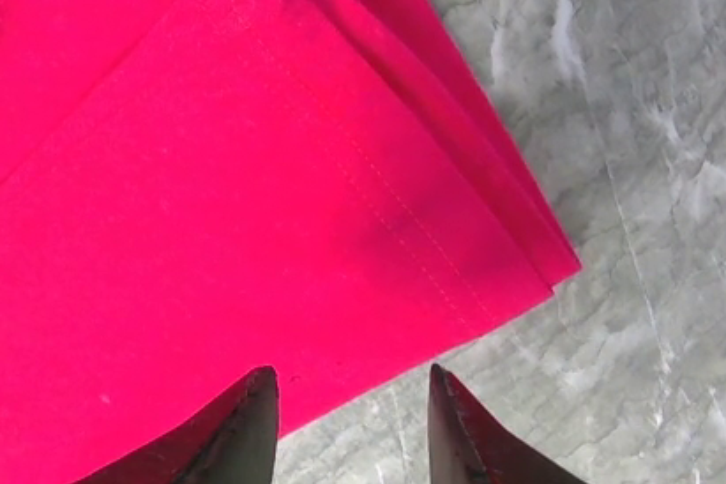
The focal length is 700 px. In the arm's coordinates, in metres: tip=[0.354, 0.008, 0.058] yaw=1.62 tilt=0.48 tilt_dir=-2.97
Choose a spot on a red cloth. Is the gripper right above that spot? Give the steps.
Red cloth: pixel (142, 140)
Where the gripper would land: (368, 302)
Offset right in the picture ~ -0.057 m
Offset up in the picture ~ 0.044 m
Picture right, in the arm's axes = (cos(yaw), sin(yaw)) = (cos(1.62), sin(1.62)) = (-0.049, 0.999)
Picture up, in the arm's axes = (-sin(yaw), cos(yaw)) = (-0.999, -0.049)
Move = offset right * picture right + offset up * picture up = -0.057 * (-0.049, 0.999) + 0.044 * (-0.999, -0.049) = (-0.041, -0.059) m
Target = tip + move = (0.354, 0.008) + (-0.041, -0.059) = (0.313, -0.051) m
Distance to move = sqrt((-0.041)**2 + (-0.059)**2) = 0.072 m
Lined up (within 0.02 m)? 0.072 >= 0.02, so no
